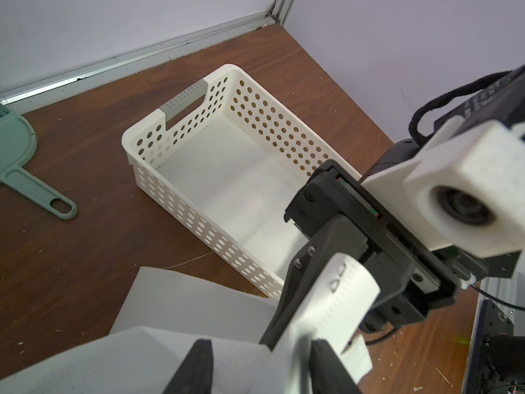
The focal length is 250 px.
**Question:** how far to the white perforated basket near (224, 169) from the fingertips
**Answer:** about 32 centimeters

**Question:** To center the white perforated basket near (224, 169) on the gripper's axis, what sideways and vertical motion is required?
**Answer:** left: 6 centimeters, down: 5 centimeters

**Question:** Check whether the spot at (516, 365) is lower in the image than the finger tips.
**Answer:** yes

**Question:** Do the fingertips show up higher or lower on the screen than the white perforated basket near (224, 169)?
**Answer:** lower

